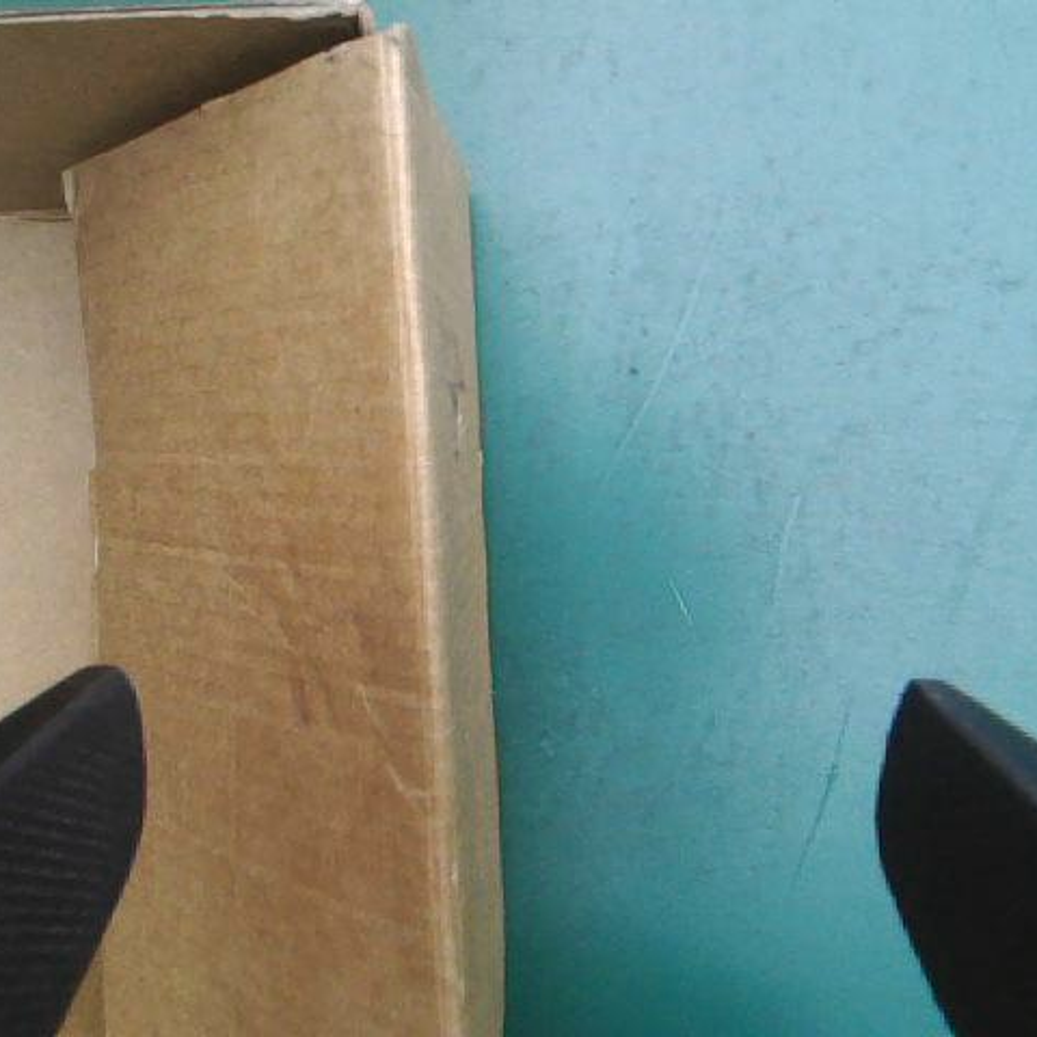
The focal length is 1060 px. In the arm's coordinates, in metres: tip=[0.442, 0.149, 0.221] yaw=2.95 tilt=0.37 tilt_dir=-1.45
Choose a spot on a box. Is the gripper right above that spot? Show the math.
Box: pixel (147, 355)
Spot straight below the gripper: (573, 599)
Gap right in the picture ≈ -0.074 m
Gap up in the picture ≈ 0.052 m
Picture right, in the arm's axes = (cos(yaw), sin(yaw)) = (cos(2.95), sin(2.95)) = (-0.982, 0.190)
Picture up, in the arm's axes = (-sin(yaw), cos(yaw)) = (-0.190, -0.982)
Move = gap right · picture right + gap up · picture up = -0.074 · (-0.982, 0.190) + 0.052 · (-0.190, -0.982) = (0.063, -0.065) m
New position = tip + move = (0.442, 0.149) + (0.063, -0.065) = (0.505, 0.084) m
Length of the move = √(0.063² + (-0.065)²) = 0.091 m
Lined up (within 0.02 m)? 0.091 ≥ 0.02, so no
